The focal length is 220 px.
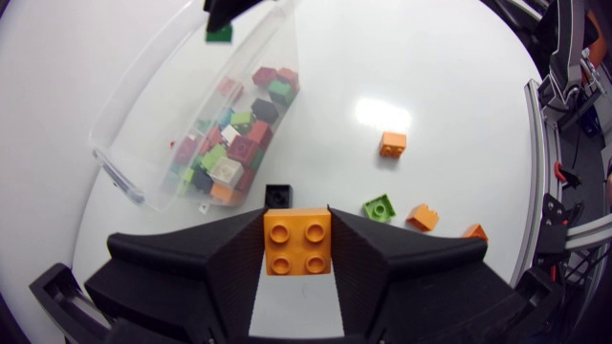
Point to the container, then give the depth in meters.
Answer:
(124,152), 0.224 meters

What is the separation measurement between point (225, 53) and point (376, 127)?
11.22 inches

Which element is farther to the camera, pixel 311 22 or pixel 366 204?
pixel 311 22

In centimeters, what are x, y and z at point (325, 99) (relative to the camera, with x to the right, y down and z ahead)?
(4.5, -8.9, 33.4)

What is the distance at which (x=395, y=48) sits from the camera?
355 mm

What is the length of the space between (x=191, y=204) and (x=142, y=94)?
18.3 cm

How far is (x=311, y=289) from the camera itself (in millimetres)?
236

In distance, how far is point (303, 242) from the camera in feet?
0.34

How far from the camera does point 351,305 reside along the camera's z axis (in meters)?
0.07

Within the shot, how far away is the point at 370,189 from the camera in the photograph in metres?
0.27

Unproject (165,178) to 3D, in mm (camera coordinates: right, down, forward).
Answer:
(-88, 15, 127)

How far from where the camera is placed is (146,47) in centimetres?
21.3

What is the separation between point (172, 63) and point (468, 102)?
48.5 centimetres

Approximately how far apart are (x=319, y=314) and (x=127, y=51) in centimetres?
66.9

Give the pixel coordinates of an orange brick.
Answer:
[297,246]

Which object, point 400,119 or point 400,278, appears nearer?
point 400,278

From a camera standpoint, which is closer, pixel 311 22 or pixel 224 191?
pixel 224 191

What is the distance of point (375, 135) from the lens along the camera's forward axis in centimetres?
29.7

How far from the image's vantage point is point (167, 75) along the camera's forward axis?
25.9 centimetres
